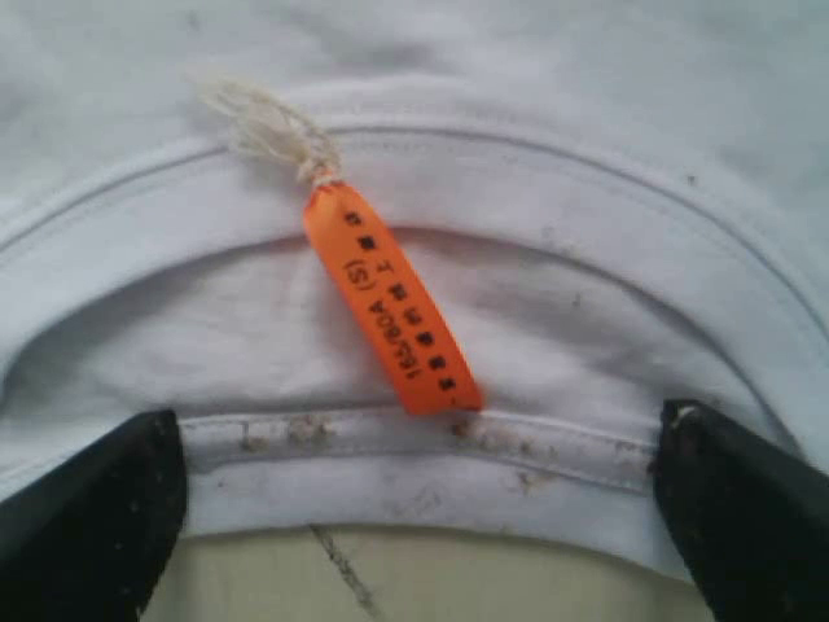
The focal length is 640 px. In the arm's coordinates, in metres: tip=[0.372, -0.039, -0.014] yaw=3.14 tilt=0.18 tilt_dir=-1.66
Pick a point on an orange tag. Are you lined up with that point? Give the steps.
Orange tag: at (393, 299)
Going straight down, the gripper lands at: (421, 452)
Gap right in the image: about -0.004 m
Gap up in the image: about 0.032 m
Image right, in the arm's axes = (cos(yaw), sin(yaw)) = (cos(3.14), sin(3.14)) = (-1.000, 0.002)
Image up, in the arm's axes = (-sin(yaw), cos(yaw)) = (-0.002, -1.000)
Move = gap right * image right + gap up * image up = -0.004 * (-1.000, 0.002) + 0.032 * (-0.002, -1.000) = (0.004, -0.032) m
New position = tip + move = (0.372, -0.039) + (0.004, -0.032) = (0.376, -0.071) m
Distance to move = sqrt(0.004^2 + (-0.032)^2) = 0.032 m
Lined up (within 0.02 m)? 0.032 >= 0.02, so no
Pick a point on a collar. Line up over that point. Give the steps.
Collar: at (570, 195)
Going straight down, the gripper lands at: (421, 452)
Gap right in the image: about 0.027 m
Gap up in the image: about 0.048 m
Image right, in the arm's axes = (cos(yaw), sin(yaw)) = (cos(3.14), sin(3.14)) = (-1.000, 0.002)
Image up, in the arm's axes = (-sin(yaw), cos(yaw)) = (-0.002, -1.000)
Move = gap right * image right + gap up * image up = 0.027 * (-1.000, 0.002) + 0.048 * (-0.002, -1.000) = (-0.027, -0.048) m
New position = tip + move = (0.372, -0.039) + (-0.027, -0.048) = (0.345, -0.087) m
Distance to move = sqrt((-0.027)^2 + (-0.048)^2) = 0.055 m
Lined up before moving (within 0.02 m)? 0.055 >= 0.02, so no
